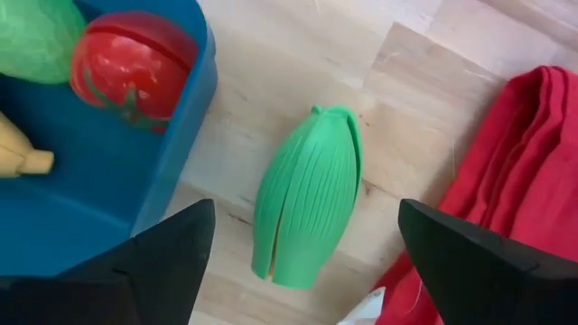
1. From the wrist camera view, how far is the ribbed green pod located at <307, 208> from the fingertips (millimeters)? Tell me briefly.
approx 40 millimeters
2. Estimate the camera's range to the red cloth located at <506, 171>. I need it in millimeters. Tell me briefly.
Somewhere near 175 millimeters.
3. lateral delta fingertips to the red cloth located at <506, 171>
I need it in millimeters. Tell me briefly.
Around 121 millimeters right.
